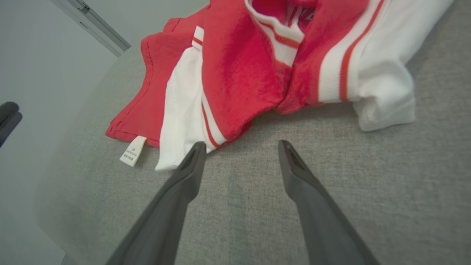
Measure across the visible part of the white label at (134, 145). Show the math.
Actual span ≈ 3.1 cm
Edges: (126, 163), (140, 136)
Span in the image = √((140 - 126)² + (163 - 136)²) = 30 px
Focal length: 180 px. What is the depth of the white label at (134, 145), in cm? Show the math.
Depth = focal length × actual span / span in the image = 180 × 3.1 / 30 = 18.6 cm
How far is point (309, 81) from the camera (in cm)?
9.7
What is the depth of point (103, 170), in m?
0.228
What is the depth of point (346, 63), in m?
0.087
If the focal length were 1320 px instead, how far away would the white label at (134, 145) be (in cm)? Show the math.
Depth = focal length × actual span / span in the image = 1320 × 3.1 / 30 = 136.4 cm
